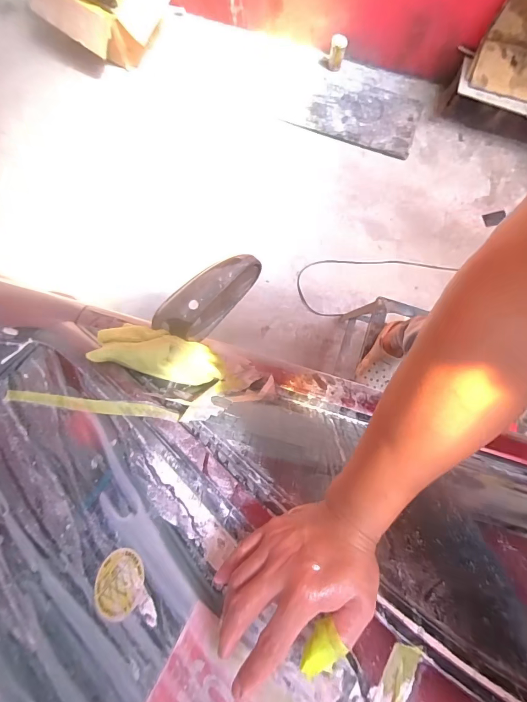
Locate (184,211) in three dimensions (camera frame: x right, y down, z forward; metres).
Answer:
(-0.495, -0.873, 2.263)

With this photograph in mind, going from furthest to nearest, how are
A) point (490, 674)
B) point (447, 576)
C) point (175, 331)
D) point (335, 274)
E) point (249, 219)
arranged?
point (249, 219)
point (335, 274)
point (175, 331)
point (447, 576)
point (490, 674)

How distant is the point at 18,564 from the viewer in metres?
0.443

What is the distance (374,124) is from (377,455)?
7.377 feet

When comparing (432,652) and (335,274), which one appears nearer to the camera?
(432,652)

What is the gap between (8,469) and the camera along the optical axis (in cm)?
53.8

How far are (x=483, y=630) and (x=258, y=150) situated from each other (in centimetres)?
203.7

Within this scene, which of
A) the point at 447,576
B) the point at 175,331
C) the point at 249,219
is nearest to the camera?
the point at 447,576

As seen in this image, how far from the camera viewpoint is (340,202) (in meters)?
1.879

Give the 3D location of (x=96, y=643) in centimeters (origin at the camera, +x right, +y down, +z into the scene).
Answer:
(-16.4, 28.8, 35.6)

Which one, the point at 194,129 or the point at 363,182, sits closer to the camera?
the point at 363,182

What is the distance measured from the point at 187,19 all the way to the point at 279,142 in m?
0.906

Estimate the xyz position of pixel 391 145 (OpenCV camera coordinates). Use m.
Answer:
(0.692, -1.117, 1.963)

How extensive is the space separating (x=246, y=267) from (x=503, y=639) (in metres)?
0.538

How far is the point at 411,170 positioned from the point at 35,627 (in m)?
2.268

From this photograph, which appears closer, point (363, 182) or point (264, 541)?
point (264, 541)

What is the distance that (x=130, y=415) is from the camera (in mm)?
485

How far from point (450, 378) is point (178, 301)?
0.462 m

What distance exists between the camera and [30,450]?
53.2cm

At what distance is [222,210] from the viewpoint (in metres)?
2.161

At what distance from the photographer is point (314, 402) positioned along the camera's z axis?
27.29 inches

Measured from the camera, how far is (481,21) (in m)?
1.858

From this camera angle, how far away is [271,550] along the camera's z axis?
299mm
